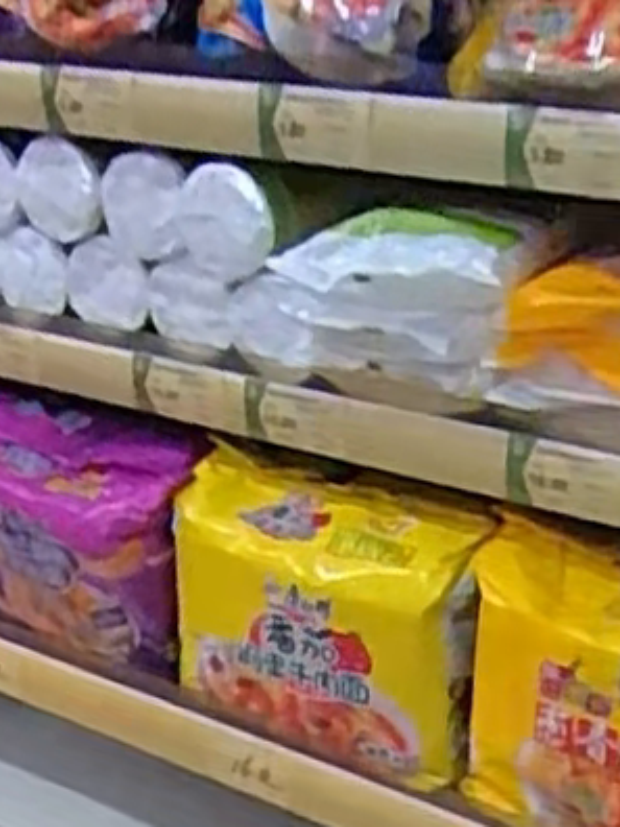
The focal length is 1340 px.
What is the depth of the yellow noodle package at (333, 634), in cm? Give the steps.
Opposite edges: (175, 571), (472, 652)
True size ≈ 19.1 cm
Size in pixels = √((472 − 175)² + (652 − 571)²) = 308 px
Depth = focal length × true size / size in pixels = 1340 × 19.1 / 308 = 83.1 cm
